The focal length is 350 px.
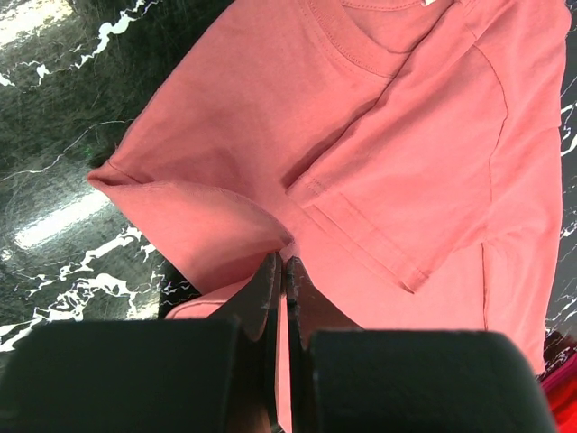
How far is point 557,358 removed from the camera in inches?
24.44

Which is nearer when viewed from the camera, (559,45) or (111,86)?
(111,86)

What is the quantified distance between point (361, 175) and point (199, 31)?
5.57 inches

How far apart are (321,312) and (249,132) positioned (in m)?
0.162

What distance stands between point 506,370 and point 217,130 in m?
0.205

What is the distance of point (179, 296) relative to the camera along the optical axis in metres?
0.256

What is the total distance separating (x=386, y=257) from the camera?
312 mm

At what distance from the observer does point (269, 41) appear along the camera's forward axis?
0.673 ft

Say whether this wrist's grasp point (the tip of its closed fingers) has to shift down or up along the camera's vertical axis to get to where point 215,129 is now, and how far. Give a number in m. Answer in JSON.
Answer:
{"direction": "up", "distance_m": 0.074}

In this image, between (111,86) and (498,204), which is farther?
(498,204)

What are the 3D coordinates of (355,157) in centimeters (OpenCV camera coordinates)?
(4.7, -4.5, 25.1)

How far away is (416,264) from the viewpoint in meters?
0.329

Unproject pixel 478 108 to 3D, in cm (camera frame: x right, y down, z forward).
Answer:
(14.5, -8.5, 26.8)

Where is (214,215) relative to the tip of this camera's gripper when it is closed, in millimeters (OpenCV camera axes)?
(-39, -22, 43)

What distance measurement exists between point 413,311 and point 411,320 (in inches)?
0.48

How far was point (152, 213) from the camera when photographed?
7.62 inches

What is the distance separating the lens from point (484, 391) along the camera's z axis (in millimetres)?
30

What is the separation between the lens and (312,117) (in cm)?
23.5

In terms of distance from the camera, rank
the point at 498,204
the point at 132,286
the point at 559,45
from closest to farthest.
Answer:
the point at 132,286, the point at 559,45, the point at 498,204

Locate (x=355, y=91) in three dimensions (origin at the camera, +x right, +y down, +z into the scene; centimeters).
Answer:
(4.4, -8.7, 23.6)

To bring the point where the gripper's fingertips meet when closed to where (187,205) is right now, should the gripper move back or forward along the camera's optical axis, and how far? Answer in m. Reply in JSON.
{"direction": "forward", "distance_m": 0.043}

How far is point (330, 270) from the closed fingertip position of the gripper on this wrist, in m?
0.157

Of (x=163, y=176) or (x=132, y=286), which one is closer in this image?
(x=163, y=176)

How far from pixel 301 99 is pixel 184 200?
10.1 centimetres

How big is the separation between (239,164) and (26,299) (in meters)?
0.155

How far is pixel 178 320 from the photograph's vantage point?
0.035 m

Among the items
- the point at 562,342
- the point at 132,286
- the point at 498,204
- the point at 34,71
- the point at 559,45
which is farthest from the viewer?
the point at 562,342
